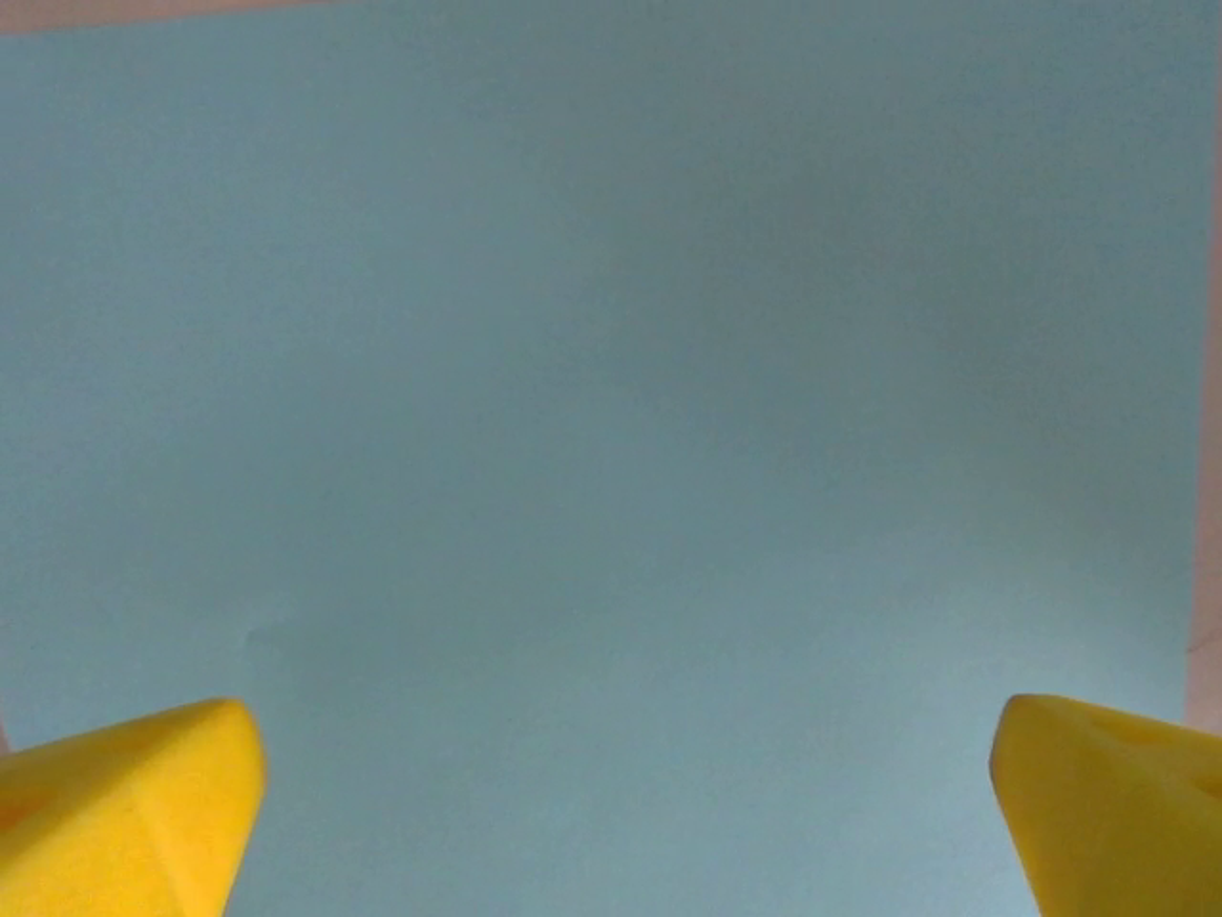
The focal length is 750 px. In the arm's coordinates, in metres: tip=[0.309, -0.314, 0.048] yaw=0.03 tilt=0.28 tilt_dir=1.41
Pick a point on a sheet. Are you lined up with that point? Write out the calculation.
Sheet: at (611, 423)
Going straight down, the gripper lands at: (613, 638)
Gap right in the image ≈ 0.001 m
Gap up in the image ≈ 0.036 m
Image right, in the arm's axes = (cos(yaw), sin(yaw)) = (cos(0.03), sin(0.03)) = (1.000, 0.030)
Image up, in the arm's axes = (-sin(yaw), cos(yaw)) = (-0.030, 1.000)
Move = gap right × image right + gap up × image up = 0.001 × (1.000, 0.030) + 0.036 × (-0.030, 1.000) = (0.000, 0.036) m
Target = tip + move = (0.309, -0.314) + (0.000, 0.036) = (0.309, -0.278) m
Length of the move = √(0.000² + 0.036²) = 0.036 m
Lined up (within 0.02 m)? 0.036 ≥ 0.02, so no
